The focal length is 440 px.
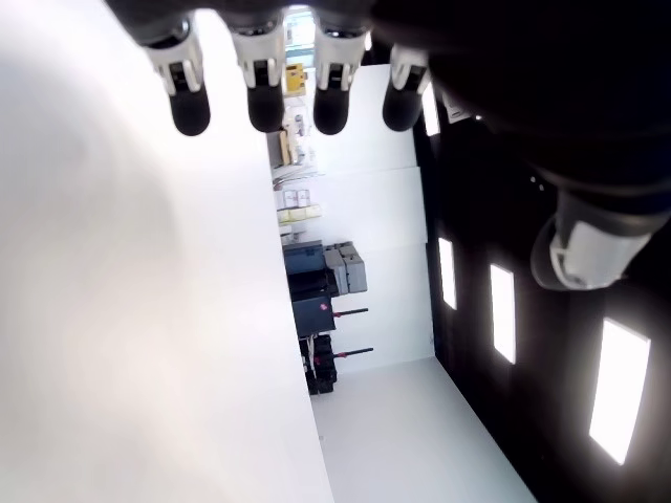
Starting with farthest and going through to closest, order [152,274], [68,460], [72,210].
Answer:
[152,274], [72,210], [68,460]

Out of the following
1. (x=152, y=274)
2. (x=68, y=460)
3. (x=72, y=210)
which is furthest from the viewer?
(x=152, y=274)

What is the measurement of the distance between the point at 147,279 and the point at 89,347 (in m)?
0.049

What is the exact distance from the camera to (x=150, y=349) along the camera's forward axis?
0.128 metres

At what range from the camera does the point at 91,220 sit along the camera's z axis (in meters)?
0.103

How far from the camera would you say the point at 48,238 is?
81mm

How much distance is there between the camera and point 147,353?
125 mm

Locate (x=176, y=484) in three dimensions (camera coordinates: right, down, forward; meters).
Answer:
(-0.050, 0.074, 0.116)

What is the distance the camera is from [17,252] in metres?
0.068

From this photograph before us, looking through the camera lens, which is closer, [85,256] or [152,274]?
[85,256]

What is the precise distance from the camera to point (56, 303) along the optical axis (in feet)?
0.262

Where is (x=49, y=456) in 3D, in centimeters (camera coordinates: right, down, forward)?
(-5.5, 3.9, 6.2)

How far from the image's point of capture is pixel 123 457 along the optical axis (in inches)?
3.57

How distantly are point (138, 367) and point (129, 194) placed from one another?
0.183 feet

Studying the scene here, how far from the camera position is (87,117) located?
4.04 inches

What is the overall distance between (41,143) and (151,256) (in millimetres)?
69

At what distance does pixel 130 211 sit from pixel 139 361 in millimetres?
48

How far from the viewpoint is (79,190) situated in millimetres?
97

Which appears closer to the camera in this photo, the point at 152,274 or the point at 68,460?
the point at 68,460

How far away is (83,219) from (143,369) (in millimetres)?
48

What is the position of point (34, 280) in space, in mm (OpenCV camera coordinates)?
(-61, 5, 73)

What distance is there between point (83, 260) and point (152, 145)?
0.075m

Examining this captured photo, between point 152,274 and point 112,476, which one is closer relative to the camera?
point 112,476
